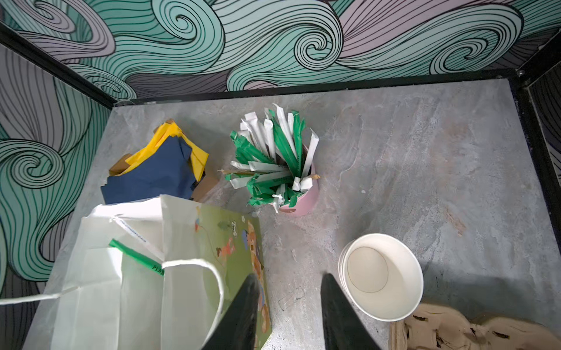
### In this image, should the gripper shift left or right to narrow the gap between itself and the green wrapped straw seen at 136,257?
Left

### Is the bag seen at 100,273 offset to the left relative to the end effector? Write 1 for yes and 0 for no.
1

